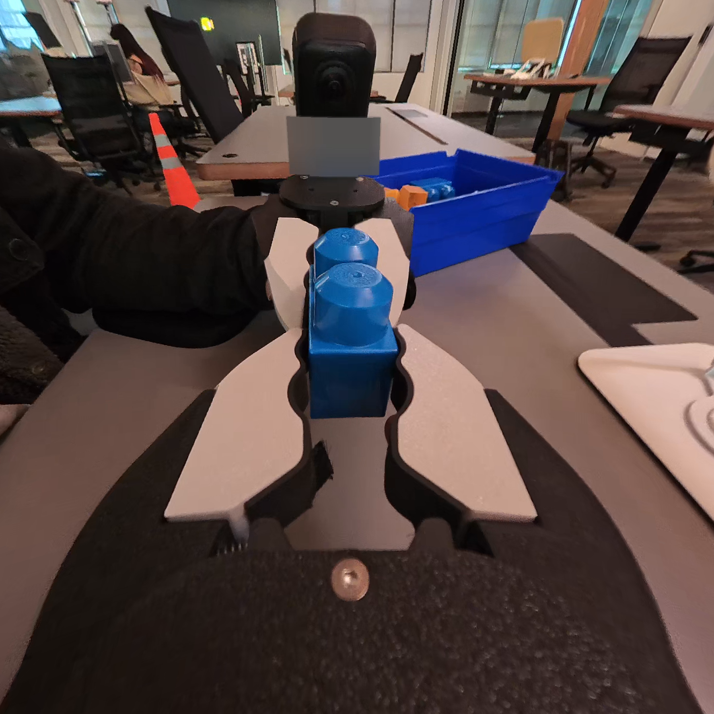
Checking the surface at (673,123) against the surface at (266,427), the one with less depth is the surface at (266,427).
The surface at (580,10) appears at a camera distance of 10.4 feet.
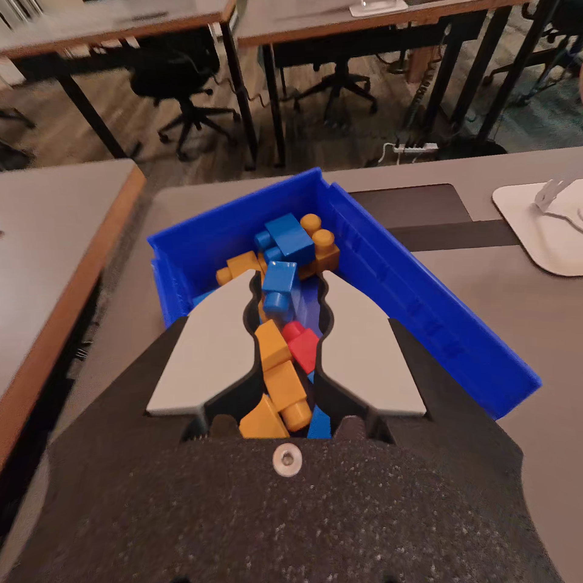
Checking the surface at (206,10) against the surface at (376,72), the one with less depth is the surface at (206,10).
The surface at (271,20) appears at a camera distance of 3.7 feet.
